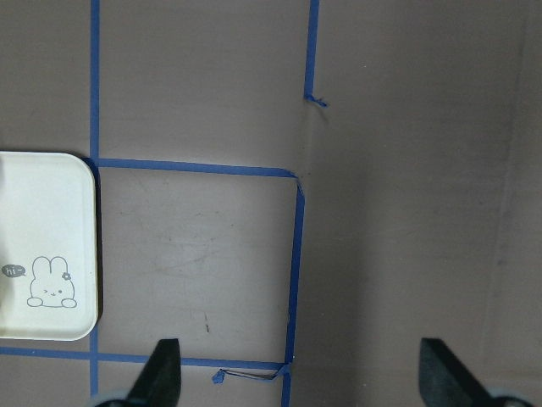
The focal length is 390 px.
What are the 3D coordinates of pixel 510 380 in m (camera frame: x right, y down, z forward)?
(0.298, 0.224, 0.493)

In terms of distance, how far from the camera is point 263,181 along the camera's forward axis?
1.489 ft

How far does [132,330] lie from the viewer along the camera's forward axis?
47.9 centimetres

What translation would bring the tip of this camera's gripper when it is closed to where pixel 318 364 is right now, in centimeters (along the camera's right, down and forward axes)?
(4.3, 14.2, 32.6)

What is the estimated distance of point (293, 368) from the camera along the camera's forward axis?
1.598ft

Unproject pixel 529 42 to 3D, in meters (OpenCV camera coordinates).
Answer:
(0.285, -0.179, 0.435)

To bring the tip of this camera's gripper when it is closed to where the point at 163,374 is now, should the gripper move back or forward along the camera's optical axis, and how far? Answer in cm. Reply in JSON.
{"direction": "back", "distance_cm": 3.7}

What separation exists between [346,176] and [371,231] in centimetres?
7.1

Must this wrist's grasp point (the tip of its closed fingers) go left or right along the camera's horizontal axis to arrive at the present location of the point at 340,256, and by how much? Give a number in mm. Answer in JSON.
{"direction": "right", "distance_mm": 66}

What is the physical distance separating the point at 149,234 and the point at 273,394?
25.3 cm

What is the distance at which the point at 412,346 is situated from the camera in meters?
0.48

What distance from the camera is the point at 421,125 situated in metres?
0.45

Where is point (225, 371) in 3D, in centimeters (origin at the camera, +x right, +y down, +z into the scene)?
(-6.1, 21.0, 48.7)

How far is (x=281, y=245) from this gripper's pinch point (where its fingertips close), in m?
0.30

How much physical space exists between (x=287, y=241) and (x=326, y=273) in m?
0.06

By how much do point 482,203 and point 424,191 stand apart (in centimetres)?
7.1

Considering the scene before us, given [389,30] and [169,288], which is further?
[169,288]

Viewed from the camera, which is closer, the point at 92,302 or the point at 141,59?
the point at 141,59

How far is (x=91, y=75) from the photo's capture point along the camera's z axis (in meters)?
0.43

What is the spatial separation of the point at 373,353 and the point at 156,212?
0.32 m

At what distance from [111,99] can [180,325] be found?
0.28 m

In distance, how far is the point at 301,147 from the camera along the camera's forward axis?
0.45 meters

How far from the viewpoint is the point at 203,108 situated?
1.447 ft

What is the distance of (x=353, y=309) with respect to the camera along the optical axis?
47.7cm
